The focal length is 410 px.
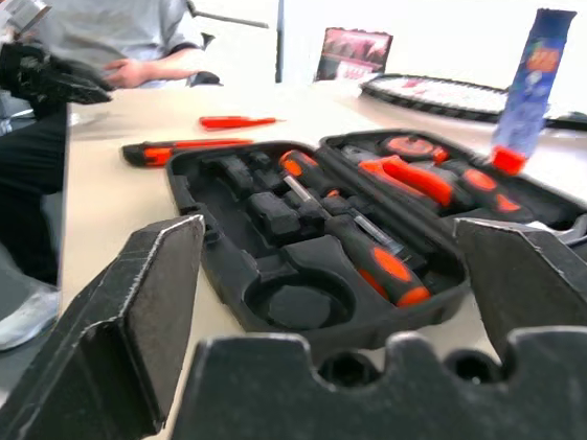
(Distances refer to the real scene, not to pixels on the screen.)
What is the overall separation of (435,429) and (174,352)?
52 millimetres

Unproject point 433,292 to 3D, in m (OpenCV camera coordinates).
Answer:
(0.079, 0.040, 0.230)

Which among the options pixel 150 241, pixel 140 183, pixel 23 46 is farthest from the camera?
pixel 23 46

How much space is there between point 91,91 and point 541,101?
50.3 cm

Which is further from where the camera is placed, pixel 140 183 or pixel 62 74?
pixel 62 74

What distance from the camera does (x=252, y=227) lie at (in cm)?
29.7

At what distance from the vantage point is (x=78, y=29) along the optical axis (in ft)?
3.29

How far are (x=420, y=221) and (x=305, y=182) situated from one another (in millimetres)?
108

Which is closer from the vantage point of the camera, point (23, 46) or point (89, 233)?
point (89, 233)

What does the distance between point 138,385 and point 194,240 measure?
0.04 metres

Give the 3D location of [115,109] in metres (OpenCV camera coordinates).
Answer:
(-0.238, -0.149, 0.554)

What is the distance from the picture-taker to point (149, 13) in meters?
1.04

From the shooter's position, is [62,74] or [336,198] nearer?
[336,198]

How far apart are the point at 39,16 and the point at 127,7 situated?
2.138 feet

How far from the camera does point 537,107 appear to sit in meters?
0.43

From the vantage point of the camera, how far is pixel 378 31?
1.03 m

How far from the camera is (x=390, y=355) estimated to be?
49mm

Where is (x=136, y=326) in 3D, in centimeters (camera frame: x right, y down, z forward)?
(-2.4, 1.6, 6.4)

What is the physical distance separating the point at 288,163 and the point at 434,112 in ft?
0.92

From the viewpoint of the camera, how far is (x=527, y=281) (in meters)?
0.07

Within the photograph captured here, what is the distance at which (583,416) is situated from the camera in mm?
41

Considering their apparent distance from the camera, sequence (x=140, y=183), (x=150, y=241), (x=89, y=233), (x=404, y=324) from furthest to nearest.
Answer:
(x=140, y=183)
(x=89, y=233)
(x=404, y=324)
(x=150, y=241)

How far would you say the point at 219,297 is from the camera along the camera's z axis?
236 mm
